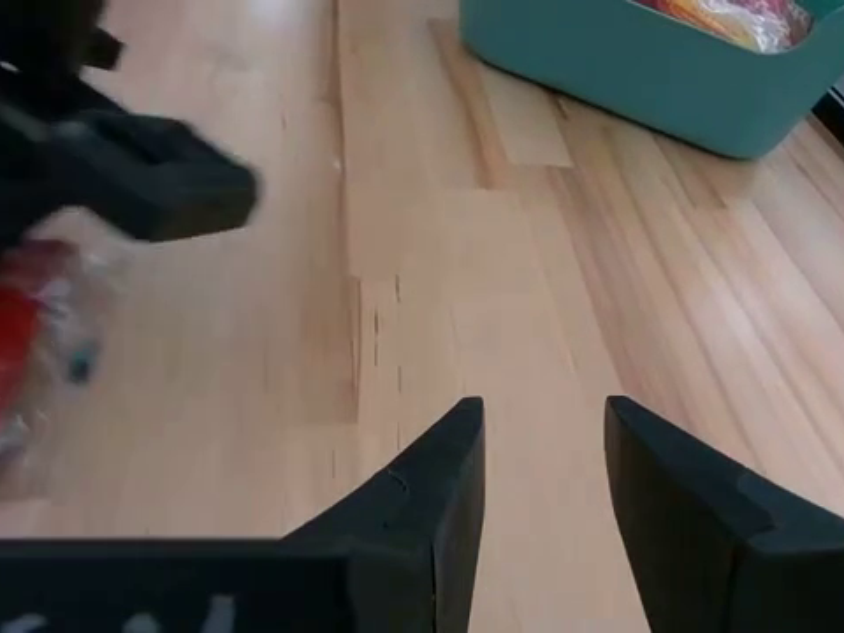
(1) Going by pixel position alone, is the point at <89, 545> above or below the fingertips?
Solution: Below.
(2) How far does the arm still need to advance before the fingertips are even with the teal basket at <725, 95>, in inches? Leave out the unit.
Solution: 10.9
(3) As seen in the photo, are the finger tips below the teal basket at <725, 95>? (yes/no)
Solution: Yes.
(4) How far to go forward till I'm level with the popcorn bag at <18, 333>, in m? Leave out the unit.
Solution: 0.073
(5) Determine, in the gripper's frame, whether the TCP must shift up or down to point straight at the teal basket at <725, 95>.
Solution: up
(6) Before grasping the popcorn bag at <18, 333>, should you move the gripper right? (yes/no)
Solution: No.
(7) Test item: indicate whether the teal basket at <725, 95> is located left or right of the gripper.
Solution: right
